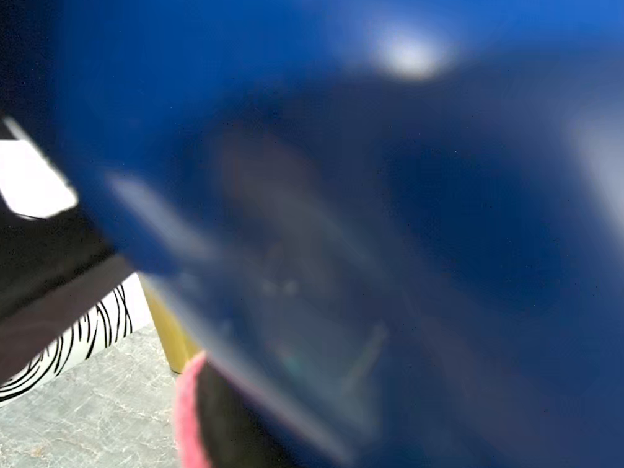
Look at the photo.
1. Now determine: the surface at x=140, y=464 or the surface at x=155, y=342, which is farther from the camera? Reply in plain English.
The surface at x=155, y=342 is further away.
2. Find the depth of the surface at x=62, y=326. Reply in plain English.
Maybe 3.0 in.
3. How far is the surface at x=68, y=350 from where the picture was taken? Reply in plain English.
Roughly 22.4 in.
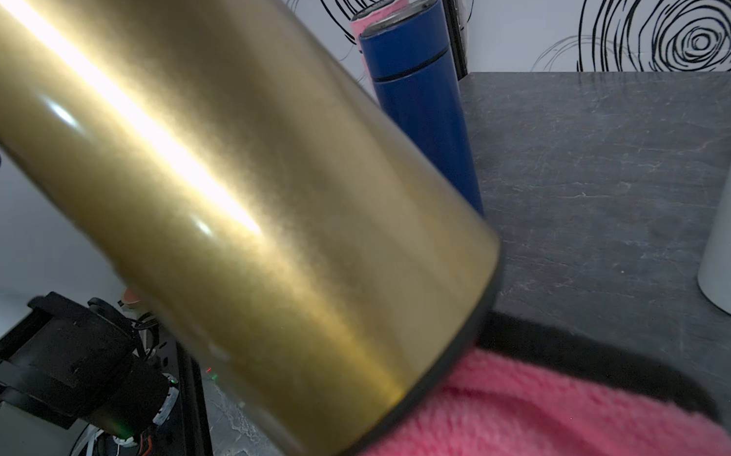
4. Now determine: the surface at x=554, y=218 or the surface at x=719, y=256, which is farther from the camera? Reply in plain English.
The surface at x=554, y=218 is further away.
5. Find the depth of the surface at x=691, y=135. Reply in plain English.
Maybe 13.6 in.
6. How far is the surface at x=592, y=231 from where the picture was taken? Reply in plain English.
Roughly 12.2 in.
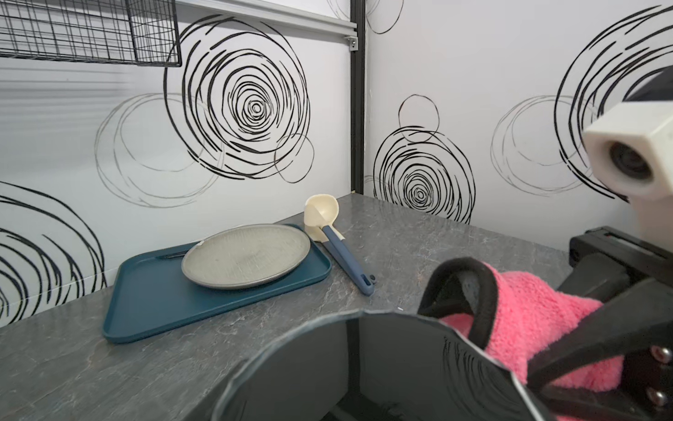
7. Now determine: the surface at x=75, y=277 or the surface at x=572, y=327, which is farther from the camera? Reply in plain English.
The surface at x=75, y=277 is further away.
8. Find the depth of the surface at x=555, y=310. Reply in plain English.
Maybe 5.0 in.
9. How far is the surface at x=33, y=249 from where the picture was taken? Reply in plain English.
Roughly 19.6 in.
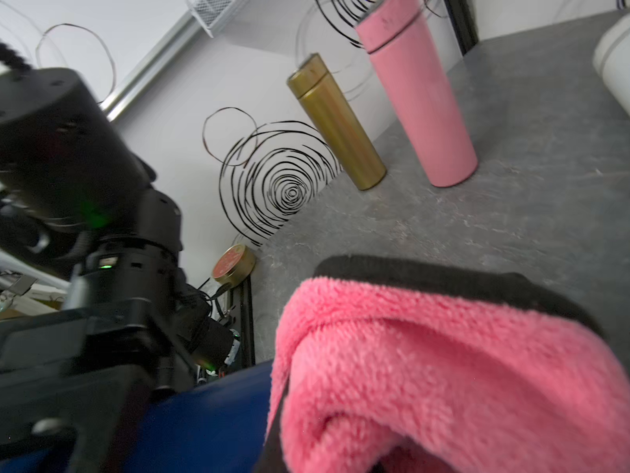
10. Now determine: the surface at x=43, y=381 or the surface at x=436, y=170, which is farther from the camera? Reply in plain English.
The surface at x=436, y=170 is further away.
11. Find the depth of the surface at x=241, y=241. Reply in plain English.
Maybe 27.6 in.
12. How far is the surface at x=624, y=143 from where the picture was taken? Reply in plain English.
Roughly 9.8 in.
